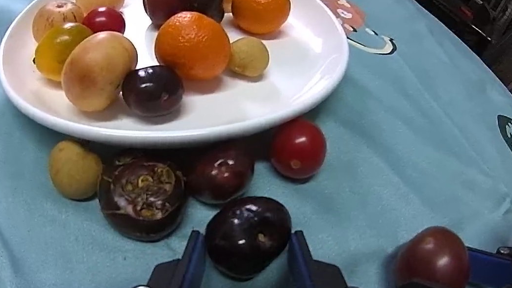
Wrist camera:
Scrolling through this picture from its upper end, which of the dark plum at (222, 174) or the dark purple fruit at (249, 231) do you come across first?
the dark plum

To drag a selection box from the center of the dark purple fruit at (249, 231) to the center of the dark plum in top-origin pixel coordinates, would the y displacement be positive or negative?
negative

